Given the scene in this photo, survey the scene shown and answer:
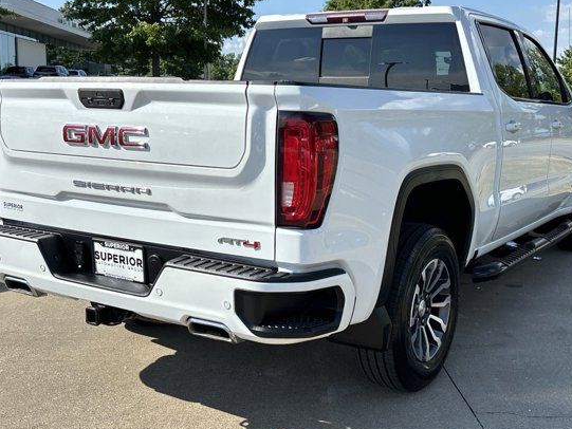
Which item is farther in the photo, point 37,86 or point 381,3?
point 381,3

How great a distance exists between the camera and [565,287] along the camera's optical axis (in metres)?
5.47

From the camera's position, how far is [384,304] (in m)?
3.07

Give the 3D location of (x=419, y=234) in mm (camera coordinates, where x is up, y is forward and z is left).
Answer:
(-100, 3294, -685)

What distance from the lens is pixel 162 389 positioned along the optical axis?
3570 millimetres

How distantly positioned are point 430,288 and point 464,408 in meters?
0.65

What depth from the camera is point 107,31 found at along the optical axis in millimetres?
26889

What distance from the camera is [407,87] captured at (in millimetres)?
4316

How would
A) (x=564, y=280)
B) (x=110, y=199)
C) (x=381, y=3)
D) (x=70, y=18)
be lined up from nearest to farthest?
(x=110, y=199) → (x=564, y=280) → (x=70, y=18) → (x=381, y=3)

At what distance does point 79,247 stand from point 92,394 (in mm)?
858

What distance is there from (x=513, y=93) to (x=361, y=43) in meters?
1.12

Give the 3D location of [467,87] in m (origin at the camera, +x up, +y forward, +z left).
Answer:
(0.80, 4.00, -1.14)

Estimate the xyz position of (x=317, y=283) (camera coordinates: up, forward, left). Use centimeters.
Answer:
(-28, 257, -13)

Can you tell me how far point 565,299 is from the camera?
16.9ft

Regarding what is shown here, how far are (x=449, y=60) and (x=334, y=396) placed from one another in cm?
223

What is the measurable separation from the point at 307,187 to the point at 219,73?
234 ft

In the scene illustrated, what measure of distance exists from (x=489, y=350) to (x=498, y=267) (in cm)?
53

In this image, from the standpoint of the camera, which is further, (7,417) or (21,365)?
(21,365)

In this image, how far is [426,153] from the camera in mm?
3150

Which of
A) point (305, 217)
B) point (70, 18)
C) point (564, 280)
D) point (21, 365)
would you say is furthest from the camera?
point (70, 18)

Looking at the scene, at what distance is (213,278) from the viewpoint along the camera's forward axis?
2.62 metres

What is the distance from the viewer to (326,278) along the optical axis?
2607 mm
